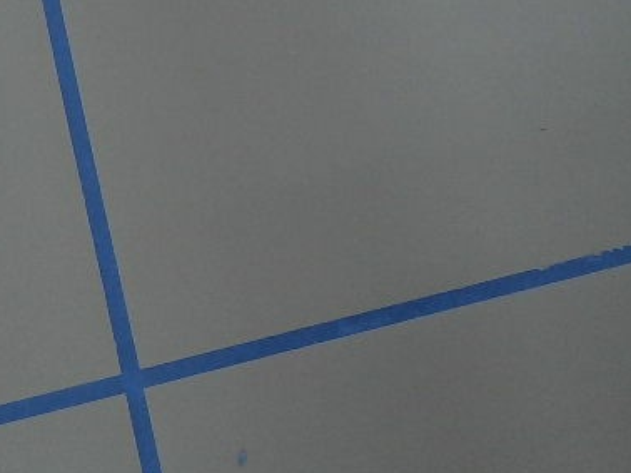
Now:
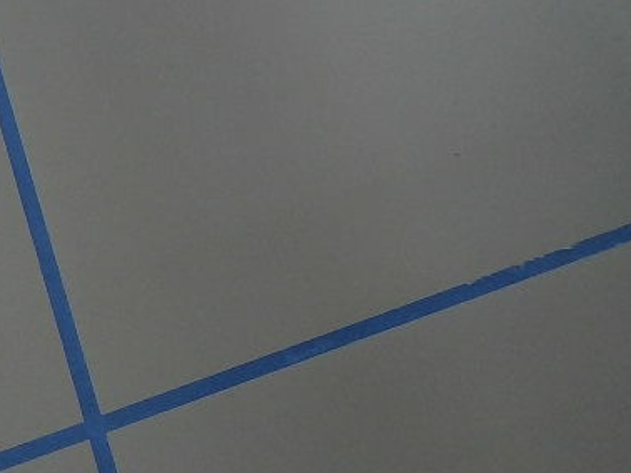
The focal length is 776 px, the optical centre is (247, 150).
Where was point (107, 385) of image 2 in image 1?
[149, 339]
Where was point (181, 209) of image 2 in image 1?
[241, 160]
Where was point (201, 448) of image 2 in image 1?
[242, 413]
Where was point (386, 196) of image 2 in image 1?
[463, 167]
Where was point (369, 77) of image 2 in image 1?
[457, 36]
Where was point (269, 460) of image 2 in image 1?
[313, 432]
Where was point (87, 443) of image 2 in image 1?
[123, 397]
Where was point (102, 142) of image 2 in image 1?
[162, 78]
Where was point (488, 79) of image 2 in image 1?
[585, 51]
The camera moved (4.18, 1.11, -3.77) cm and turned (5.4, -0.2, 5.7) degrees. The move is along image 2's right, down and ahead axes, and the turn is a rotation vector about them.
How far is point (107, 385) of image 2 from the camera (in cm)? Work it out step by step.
In image 1: (149, 339)
Lens distortion: small
With the camera's turn undone = (149, 339) rotated by (-5.4, 0.2, -5.7) degrees = (172, 427)
Disparity in x = 172 - 107 = 65 px
Pixels from centre = 172 - 247 = -75 px
Depth = (focal length * move right - pixels from centre * move ahead) / disparity = (776 * 4.18 - (-75) * (-3.77)) / 65 = (3243.68 - 282.75) / 65 = 2960.93 / 65 = 45.6 cm
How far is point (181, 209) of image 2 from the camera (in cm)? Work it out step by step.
In image 1: (241, 160)
Lens distortion: small
With the camera's turn undone = (241, 160) rotated by (-5.4, 0.2, -5.7) degrees = (248, 234)
Disparity in x = 248 - 181 = 67 px
Pixels from centre = 248 - 247 = 1 px
Depth = (focal length * move right - pixels from centre * move ahead) / disparity = (776 * 4.18 - 1 * (-3.77)) / 67 = (3243.68 - (-3.77)) / 67 = 3247.45 / 67 = 48.5 cm
